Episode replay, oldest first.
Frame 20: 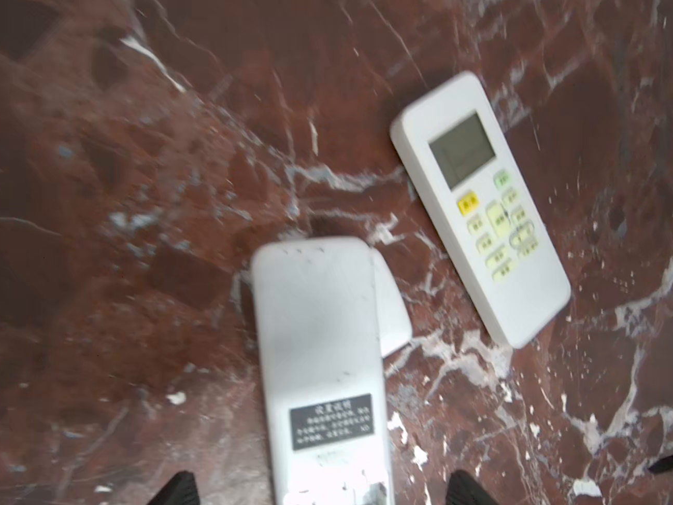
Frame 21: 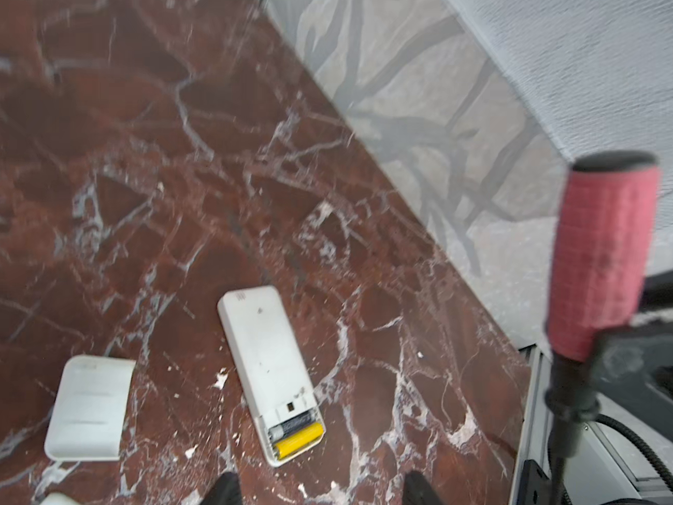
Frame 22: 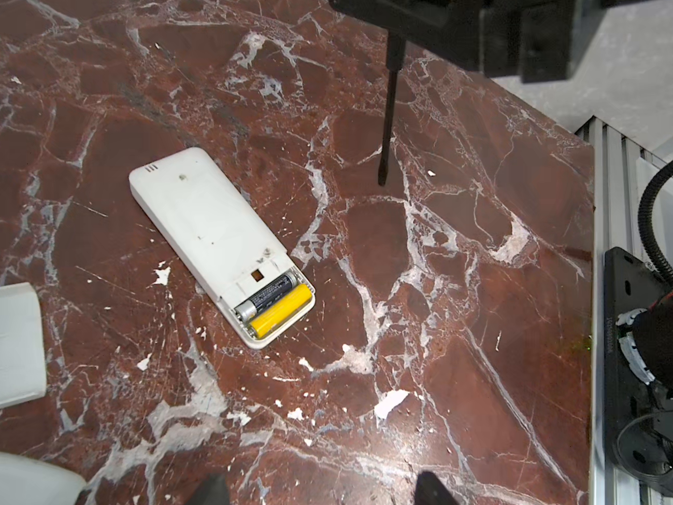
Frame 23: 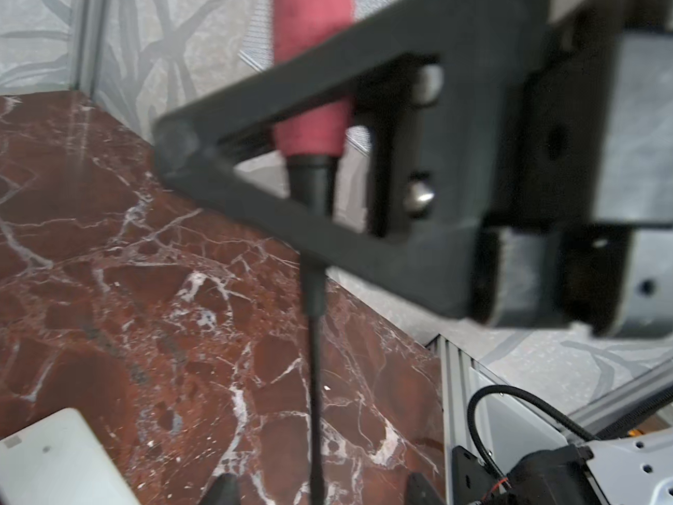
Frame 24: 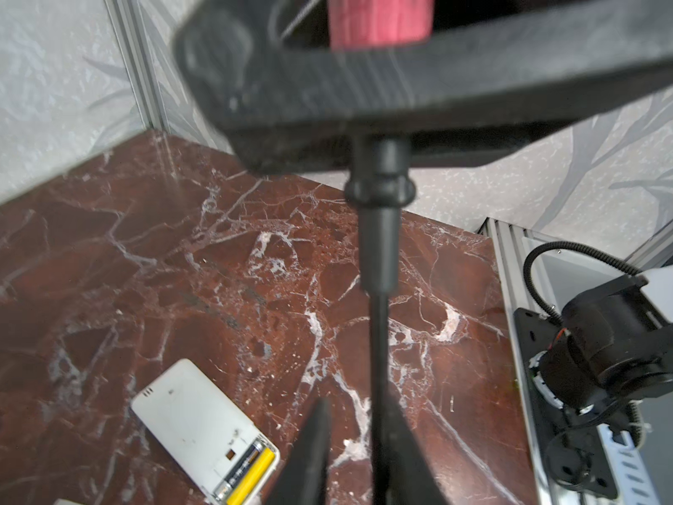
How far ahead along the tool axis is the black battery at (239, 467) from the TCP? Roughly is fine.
7 cm
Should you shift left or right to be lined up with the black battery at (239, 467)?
Left
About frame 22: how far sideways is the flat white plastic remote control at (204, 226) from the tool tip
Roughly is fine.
Left 7 cm
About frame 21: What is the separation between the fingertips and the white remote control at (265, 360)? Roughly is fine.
19 cm
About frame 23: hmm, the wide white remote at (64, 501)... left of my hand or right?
Left
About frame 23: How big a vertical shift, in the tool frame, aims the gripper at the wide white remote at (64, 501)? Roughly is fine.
Down 12 cm
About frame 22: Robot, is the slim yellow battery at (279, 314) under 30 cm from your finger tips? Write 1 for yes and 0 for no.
1
